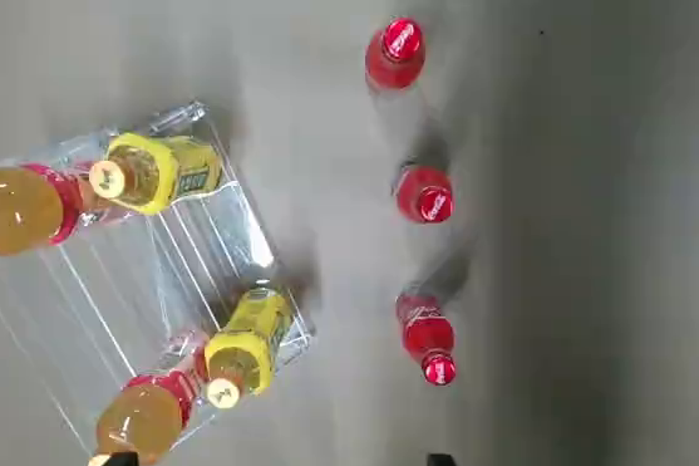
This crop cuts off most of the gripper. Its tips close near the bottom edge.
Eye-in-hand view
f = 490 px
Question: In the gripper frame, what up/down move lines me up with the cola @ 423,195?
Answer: Up: 10.7 cm

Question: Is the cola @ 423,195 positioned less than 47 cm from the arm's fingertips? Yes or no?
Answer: Yes

